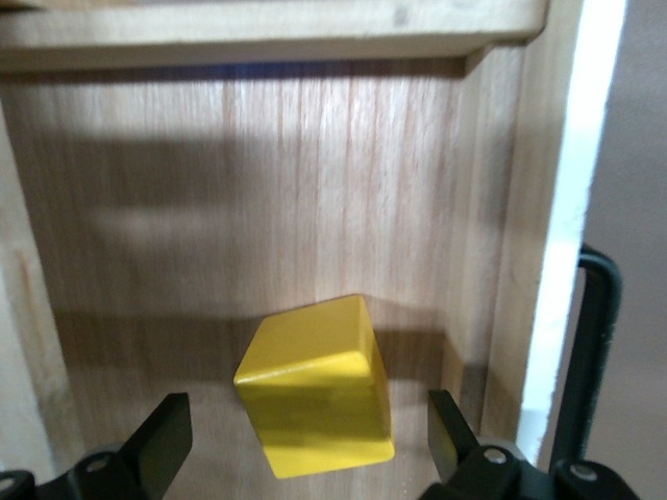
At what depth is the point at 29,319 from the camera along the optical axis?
0.109 meters

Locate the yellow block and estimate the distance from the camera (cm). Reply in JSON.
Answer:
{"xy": [318, 386], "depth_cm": 14.2}

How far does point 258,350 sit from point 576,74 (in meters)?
0.136

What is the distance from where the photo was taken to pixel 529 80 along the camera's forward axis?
0.360 feet

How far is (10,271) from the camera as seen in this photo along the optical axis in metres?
0.103

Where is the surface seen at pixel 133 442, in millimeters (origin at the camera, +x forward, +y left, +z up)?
(115, 58, -55)

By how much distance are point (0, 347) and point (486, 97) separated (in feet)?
0.509

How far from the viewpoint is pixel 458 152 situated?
0.160 m

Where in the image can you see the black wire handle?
[592, 354]

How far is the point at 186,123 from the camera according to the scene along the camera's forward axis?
0.163m

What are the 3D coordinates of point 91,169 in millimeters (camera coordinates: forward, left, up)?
(171, 105, 35)

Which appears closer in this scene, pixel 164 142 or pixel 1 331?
pixel 1 331

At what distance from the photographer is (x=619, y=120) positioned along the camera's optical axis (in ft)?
0.846

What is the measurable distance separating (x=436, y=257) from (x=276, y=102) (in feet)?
0.304

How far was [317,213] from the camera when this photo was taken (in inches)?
6.83

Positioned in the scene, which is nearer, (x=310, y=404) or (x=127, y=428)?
(x=310, y=404)

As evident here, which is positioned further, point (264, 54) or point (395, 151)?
point (395, 151)

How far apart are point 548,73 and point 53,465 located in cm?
17.7

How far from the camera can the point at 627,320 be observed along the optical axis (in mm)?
298
